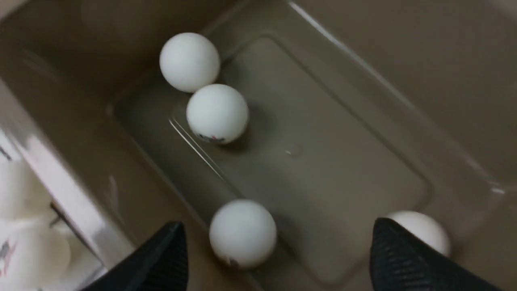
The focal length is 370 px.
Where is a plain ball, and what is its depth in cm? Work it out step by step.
Position in the image: (189, 55)
Endpoints: (162, 74), (216, 48)
Span in pixels = √((216 − 162)² + (74 − 48)²) = 60 px
Real span ≈ 4.1 cm
Distance from the camera = focal length × real span ÷ span in pixels = 370 × 4.1 ÷ 60 = 25.3 cm
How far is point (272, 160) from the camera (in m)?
0.26
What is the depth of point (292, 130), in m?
0.27
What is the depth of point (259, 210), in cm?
22.5
